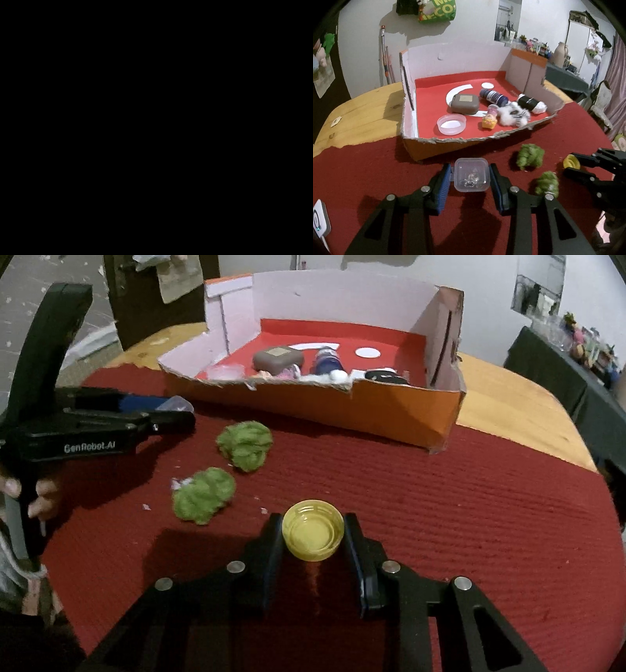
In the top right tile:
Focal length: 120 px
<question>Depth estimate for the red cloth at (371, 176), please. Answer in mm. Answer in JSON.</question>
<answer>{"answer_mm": 115}</answer>
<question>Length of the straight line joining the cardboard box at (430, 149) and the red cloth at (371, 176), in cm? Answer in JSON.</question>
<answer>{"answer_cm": 10.1}</answer>
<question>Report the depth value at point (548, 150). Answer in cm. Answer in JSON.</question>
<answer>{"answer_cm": 16.5}</answer>
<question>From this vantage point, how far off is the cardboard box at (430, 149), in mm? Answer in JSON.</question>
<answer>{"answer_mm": 120}</answer>
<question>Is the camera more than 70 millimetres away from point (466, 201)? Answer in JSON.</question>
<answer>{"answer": true}</answer>
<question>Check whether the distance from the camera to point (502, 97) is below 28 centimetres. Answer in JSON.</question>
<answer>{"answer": true}</answer>
